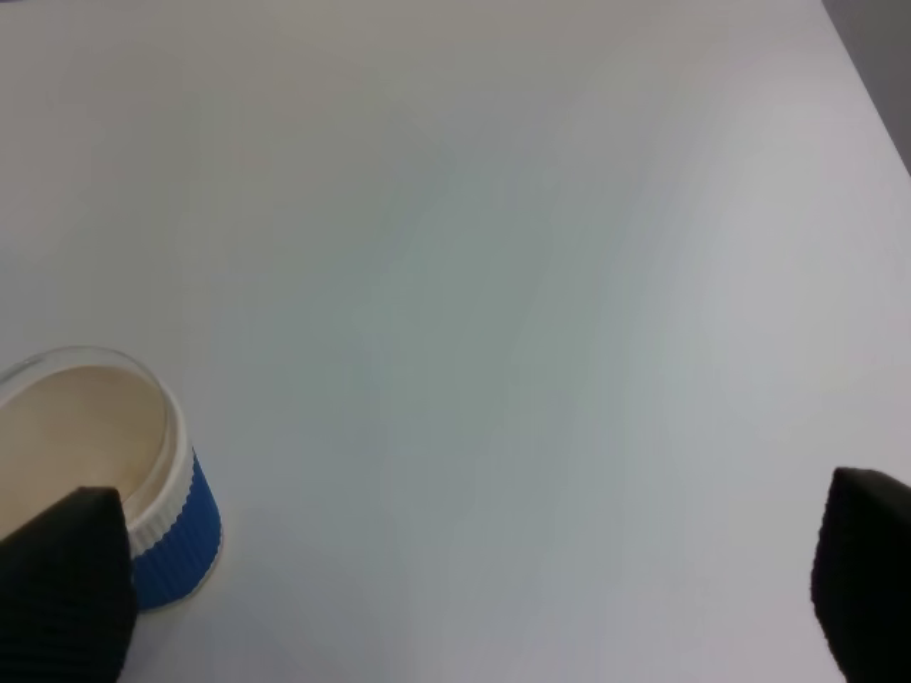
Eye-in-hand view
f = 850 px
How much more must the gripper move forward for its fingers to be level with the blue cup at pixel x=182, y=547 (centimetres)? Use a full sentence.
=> The approach-axis offset between the TCP and the blue cup at pixel x=182, y=547 is 16.5cm.
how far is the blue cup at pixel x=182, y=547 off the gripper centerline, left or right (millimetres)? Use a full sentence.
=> Compared with the fingertips, the blue cup at pixel x=182, y=547 sits off to the side by 103mm to the left.
